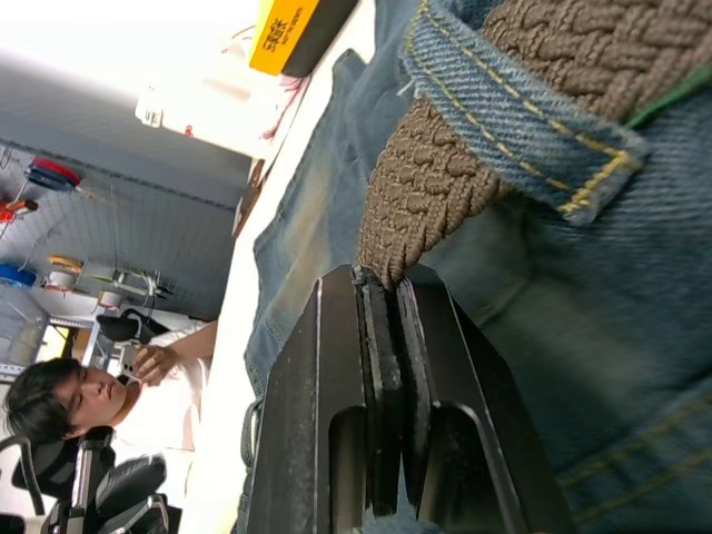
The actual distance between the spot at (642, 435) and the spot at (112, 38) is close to 92 centimetres.
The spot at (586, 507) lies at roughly 8 centimetres from the camera.
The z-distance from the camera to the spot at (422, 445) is 6 centimetres.
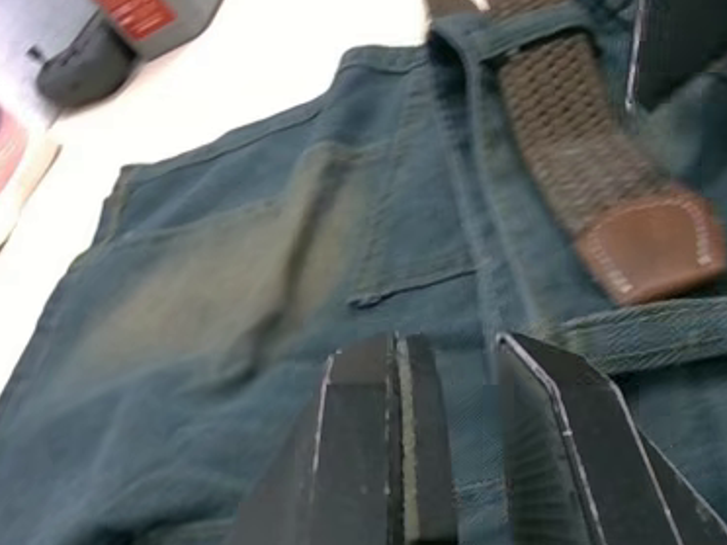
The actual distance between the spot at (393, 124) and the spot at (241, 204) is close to 9 centimetres.
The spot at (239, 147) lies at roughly 43 centimetres from the camera.
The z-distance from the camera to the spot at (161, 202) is 44 centimetres.
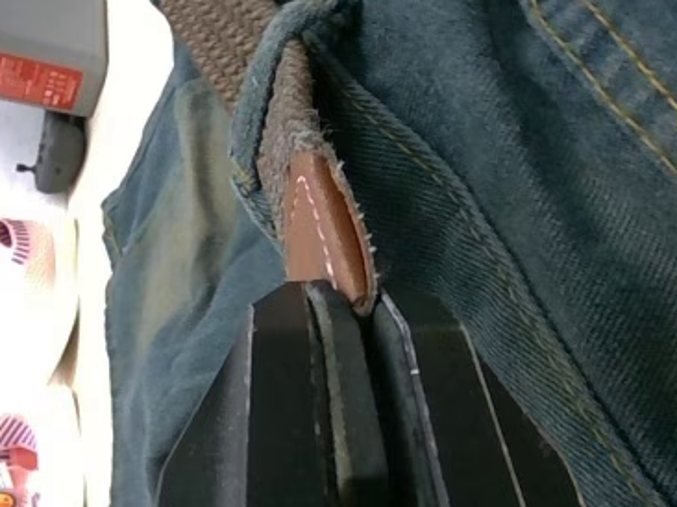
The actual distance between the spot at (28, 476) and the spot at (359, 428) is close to 54 centimetres.
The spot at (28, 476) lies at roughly 53 centimetres from the camera.
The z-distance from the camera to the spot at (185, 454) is 6 centimetres.
